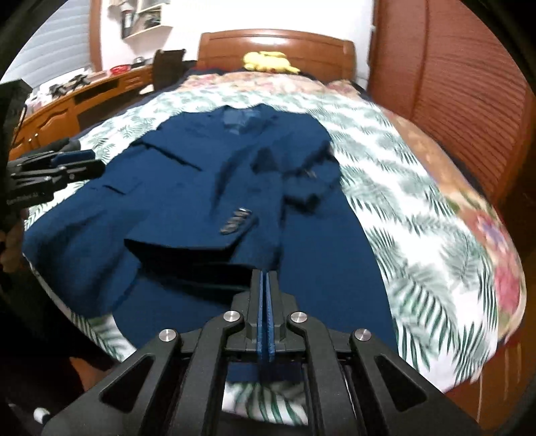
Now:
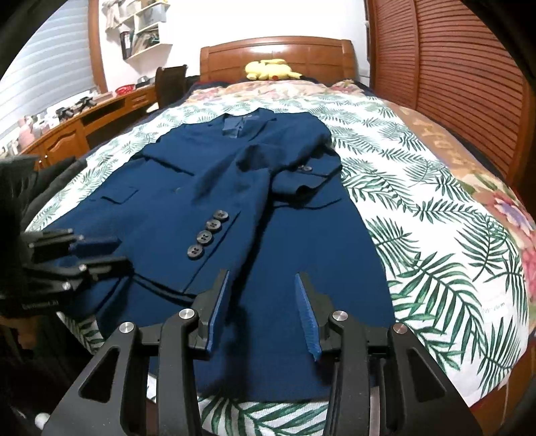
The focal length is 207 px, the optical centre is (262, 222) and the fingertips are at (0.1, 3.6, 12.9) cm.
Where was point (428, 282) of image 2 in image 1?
[413, 287]
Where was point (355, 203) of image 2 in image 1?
[355, 212]
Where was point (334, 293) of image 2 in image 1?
[337, 294]
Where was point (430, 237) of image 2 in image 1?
[417, 248]
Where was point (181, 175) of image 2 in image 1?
[187, 168]
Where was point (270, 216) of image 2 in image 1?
[284, 220]
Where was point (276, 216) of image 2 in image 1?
[289, 220]
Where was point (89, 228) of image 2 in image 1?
[93, 219]
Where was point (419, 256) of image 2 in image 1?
[407, 264]
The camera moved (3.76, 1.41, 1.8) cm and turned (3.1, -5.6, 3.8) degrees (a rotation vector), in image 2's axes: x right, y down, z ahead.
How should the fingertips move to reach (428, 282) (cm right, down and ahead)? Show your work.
Same point in image 1: (413, 287)
Lens distortion: too large to triangulate
Depth by eye ≈ 12.8 cm
Right of the camera ≈ 14.1 cm
Down from the camera ≈ 5.1 cm
From the fingertips = (right, down, depth) − fingertips = (14.1, 5.1, 12.8) − (0.1, 3.6, 12.9) = (14.0, 1.5, -0.1) cm
Would closing now pinch that exact spot? no
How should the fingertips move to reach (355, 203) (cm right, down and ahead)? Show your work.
Same point in image 1: (355, 212)
Lens distortion: small
Without the rotation = (355, 212) rotated by (-3.1, 5.6, -3.8) degrees = (380, 216)
Disparity in x = 380 − 355 = 25 px
Pixels from centre = 380 − 262 = 118 px
Depth = (focal length × move right − pixels from centre × move ahead) / disparity = (207 × 3.76 − 118 × 1.8) / 25 = (778.32 − 212.4) / 25 = 565.92 / 25 = 22.6 cm
Right of the camera ≈ 11.0 cm
Down from the camera ≈ -2.2 cm
From the fingertips = (right, down, depth) − fingertips = (11.0, -2.2, 22.6) − (0.1, 3.6, 12.9) = (10.9, -5.8, 9.7) cm
Would closing now pinch that exact spot? no
